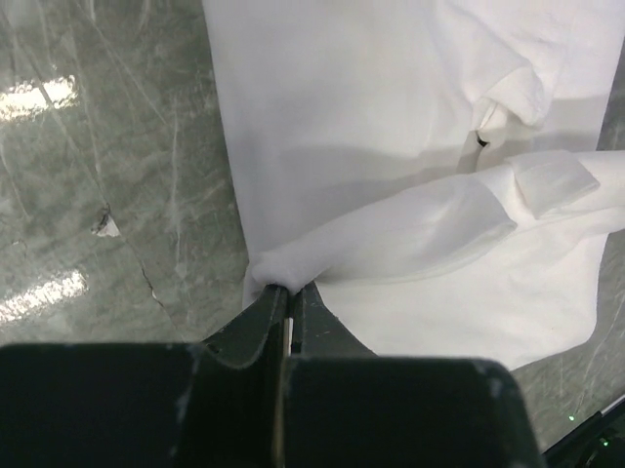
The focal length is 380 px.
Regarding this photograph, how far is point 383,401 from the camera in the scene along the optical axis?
1.22 inches

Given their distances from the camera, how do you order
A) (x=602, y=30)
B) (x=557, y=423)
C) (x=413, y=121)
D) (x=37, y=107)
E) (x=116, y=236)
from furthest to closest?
(x=557, y=423) → (x=602, y=30) → (x=413, y=121) → (x=116, y=236) → (x=37, y=107)

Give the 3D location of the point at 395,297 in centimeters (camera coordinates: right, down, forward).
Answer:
(4.7, 3.4, 21.3)

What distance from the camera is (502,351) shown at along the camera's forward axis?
260mm

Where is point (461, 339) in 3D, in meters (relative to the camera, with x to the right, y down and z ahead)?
(0.097, 0.067, 0.245)

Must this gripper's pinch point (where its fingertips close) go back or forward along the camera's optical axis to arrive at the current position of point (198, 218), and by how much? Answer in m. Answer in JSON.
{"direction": "forward", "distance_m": 0.020}

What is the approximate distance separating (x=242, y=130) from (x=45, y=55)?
0.072 m

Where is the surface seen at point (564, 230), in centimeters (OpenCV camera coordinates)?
(15.2, -0.4, 22.7)

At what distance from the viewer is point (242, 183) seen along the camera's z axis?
0.561ft

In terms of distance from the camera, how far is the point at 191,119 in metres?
0.154

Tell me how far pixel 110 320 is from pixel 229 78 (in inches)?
4.58

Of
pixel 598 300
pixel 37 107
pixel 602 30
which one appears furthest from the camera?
pixel 598 300

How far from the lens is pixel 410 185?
19.6cm

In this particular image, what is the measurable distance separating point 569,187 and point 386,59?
0.107 m

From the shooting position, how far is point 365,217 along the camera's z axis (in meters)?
0.147

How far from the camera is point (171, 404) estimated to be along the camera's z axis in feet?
0.104

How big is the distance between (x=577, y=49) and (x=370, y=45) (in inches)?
5.25

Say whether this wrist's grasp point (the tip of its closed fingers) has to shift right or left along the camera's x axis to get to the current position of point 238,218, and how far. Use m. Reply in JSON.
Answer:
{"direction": "left", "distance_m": 0.028}

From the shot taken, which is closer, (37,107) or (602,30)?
(37,107)

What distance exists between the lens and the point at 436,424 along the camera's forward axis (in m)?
0.030

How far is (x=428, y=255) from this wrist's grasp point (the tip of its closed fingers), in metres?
0.057

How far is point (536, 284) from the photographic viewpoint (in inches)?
9.73

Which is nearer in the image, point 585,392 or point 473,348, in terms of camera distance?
point 473,348

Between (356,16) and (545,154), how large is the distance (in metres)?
0.119

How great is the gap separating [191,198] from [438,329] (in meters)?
0.165

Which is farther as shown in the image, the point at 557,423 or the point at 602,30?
the point at 557,423

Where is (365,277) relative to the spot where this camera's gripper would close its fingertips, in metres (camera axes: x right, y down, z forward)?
(0.029, -0.001, 0.011)
